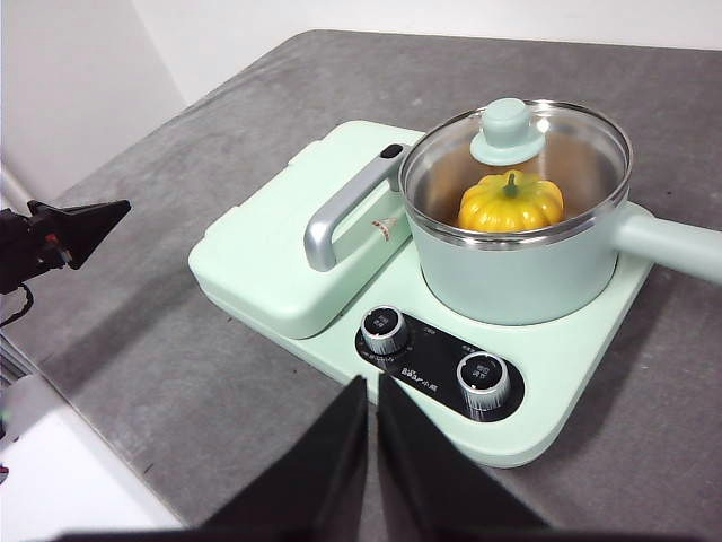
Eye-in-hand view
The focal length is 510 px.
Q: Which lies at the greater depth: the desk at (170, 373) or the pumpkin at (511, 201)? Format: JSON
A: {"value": "desk"}
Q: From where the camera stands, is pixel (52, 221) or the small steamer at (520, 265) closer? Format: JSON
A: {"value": "small steamer at (520, 265)"}
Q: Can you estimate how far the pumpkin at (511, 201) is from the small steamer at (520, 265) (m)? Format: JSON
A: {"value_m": 0.079}
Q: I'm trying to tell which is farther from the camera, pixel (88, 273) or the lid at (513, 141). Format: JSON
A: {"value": "pixel (88, 273)"}
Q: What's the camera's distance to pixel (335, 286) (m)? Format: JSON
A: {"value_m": 0.408}
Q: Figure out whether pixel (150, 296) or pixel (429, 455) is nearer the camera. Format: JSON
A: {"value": "pixel (429, 455)"}
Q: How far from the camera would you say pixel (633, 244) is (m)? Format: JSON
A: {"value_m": 0.330}
